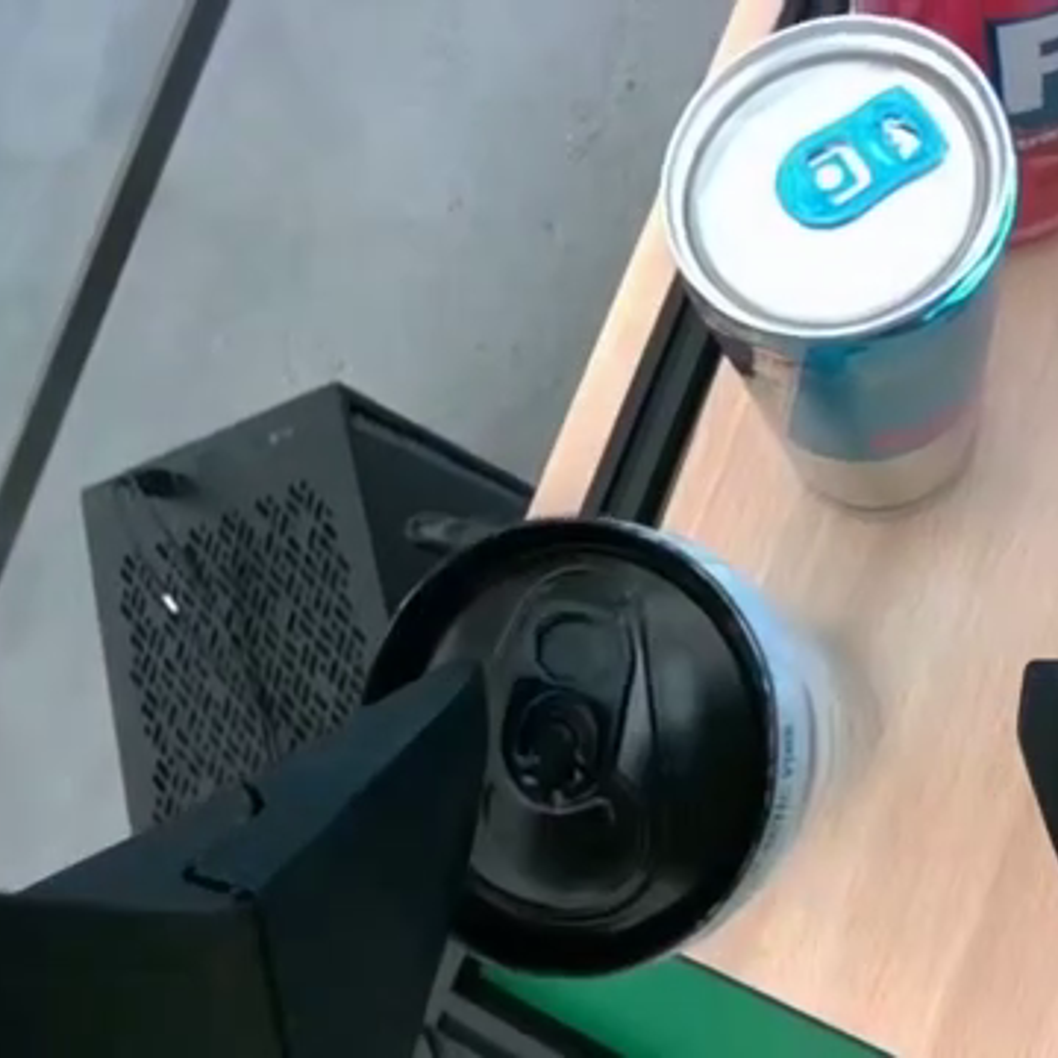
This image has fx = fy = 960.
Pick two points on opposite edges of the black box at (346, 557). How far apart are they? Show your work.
Physical size ≈ 35.9 cm
Endpoints: (106, 664), (520, 480)
Size in pixels = √((520 − 106)² + (664 − 480)²) = 453 px
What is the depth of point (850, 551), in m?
0.283
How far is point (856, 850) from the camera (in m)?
0.274
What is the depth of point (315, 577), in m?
0.665
